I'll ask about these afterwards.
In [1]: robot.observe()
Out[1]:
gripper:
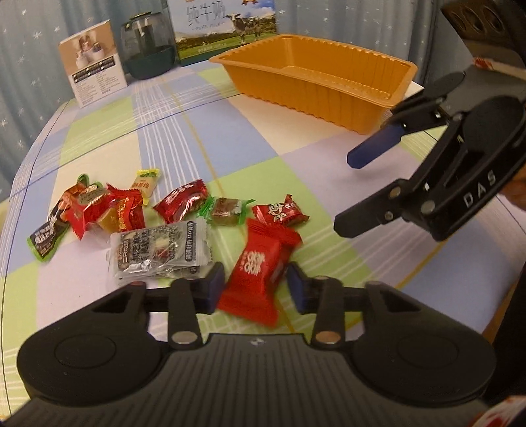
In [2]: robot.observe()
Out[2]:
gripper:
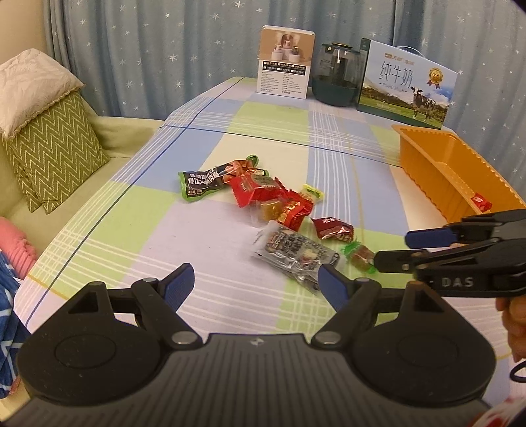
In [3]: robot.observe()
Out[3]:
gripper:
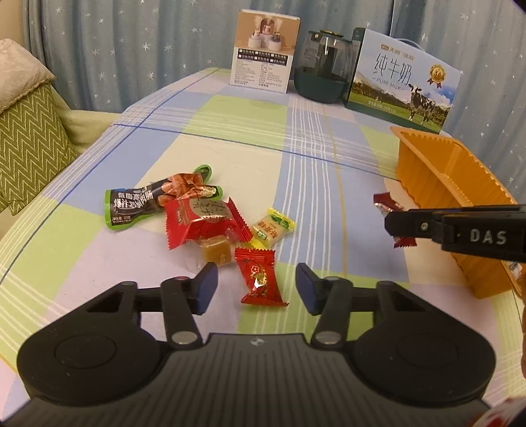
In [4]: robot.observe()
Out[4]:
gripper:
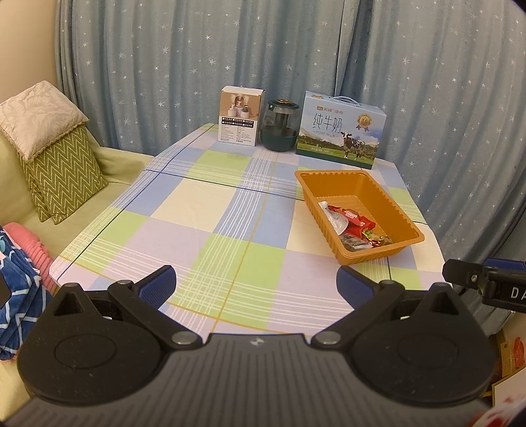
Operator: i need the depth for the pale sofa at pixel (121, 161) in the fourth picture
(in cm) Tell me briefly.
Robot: Maybe 109.3 centimetres.
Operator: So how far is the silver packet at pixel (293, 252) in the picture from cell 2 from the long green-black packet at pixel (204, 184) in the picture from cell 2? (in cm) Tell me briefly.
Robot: Close to 13.6 centimetres.
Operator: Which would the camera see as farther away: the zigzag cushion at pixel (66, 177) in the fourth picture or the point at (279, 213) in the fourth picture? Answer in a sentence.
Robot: I think the zigzag cushion at pixel (66, 177) in the fourth picture.
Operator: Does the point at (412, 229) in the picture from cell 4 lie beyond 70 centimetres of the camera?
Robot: No
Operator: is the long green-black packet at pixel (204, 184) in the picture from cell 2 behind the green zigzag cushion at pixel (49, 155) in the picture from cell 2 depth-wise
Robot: No
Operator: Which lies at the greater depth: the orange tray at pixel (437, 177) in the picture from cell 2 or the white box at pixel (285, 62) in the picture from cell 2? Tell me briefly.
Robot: The white box, by depth.
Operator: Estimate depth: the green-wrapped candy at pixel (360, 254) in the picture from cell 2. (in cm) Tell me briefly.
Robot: About 22.5 centimetres.
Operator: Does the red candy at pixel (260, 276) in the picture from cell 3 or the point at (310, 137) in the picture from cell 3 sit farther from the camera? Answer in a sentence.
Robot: The point at (310, 137) in the picture from cell 3 is farther.
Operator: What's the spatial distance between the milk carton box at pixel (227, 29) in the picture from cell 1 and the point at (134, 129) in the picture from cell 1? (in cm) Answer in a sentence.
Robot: They're about 38.2 centimetres apart.
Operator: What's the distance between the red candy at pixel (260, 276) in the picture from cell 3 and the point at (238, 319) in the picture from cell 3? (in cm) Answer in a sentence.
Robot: It comes to 3.5 centimetres.
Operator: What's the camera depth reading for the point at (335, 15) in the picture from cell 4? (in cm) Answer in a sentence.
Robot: I'd estimate 63.1 centimetres.
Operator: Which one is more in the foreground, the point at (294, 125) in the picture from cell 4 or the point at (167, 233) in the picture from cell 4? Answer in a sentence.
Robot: The closer one is the point at (167, 233) in the picture from cell 4.
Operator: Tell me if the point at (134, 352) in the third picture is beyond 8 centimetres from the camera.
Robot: No
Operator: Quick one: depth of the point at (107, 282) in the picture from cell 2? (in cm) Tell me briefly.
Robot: About 19.5 centimetres from the camera.
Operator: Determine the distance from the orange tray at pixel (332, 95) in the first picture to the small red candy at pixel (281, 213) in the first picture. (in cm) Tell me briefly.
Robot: Somewhere around 15.7 centimetres.
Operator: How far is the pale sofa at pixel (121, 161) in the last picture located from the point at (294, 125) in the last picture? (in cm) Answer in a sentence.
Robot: That's roughly 86.9 centimetres.
